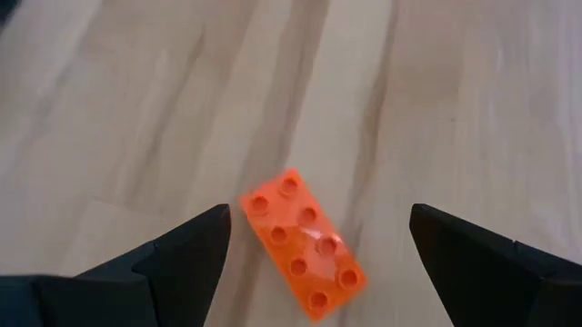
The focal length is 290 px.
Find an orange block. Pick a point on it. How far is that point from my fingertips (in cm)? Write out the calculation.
Where the fingertips would meet: pixel (321, 214), depth ≈ 10.9 cm
Orange block: pixel (305, 255), depth ≈ 12.7 cm
Ahead = object depth - fingertip depth = 12.7 - 10.9 = 1.8 cm
Right of the fingertips ≈ -0.5 cm
Down from the fingertips ≈ 2.1 cm
Total distance = sqrt(ahead^2 + right^2 + down^2) = sqrt(1.8^2 + (-0.5)^2 + 2.1^2) = 2.8 cm
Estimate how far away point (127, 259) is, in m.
0.064
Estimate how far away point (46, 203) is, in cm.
14.4
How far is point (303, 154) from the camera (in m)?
0.161
